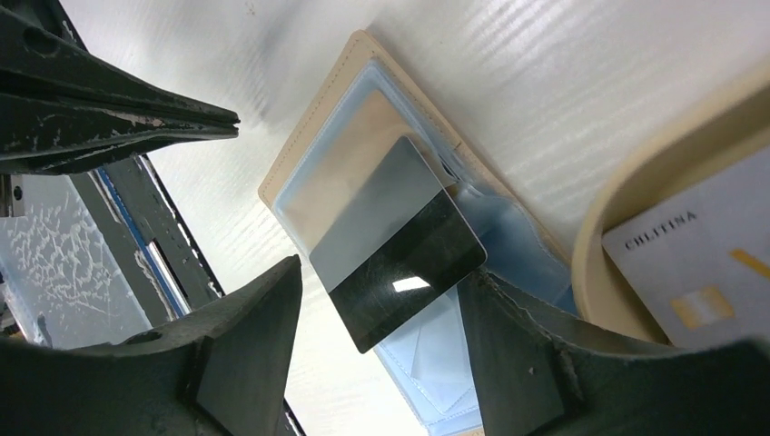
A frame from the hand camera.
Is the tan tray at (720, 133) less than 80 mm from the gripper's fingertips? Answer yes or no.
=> no
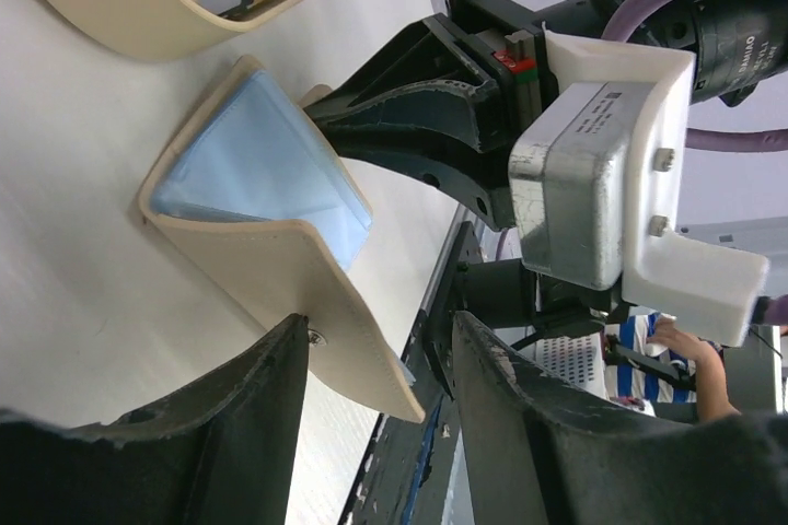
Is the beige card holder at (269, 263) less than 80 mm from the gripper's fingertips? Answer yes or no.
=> yes
